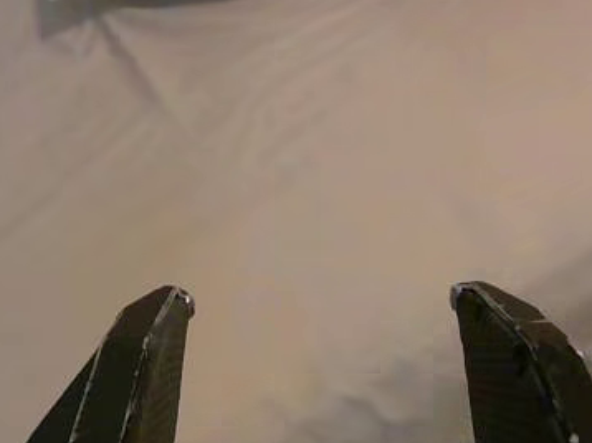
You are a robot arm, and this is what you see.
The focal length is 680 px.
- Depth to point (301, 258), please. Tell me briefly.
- The depth at point (301, 258) is 17.5 inches.
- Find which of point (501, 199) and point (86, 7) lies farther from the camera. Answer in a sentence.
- Of point (501, 199) and point (86, 7), the one with the larger depth is point (86, 7).
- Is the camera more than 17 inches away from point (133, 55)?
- Yes
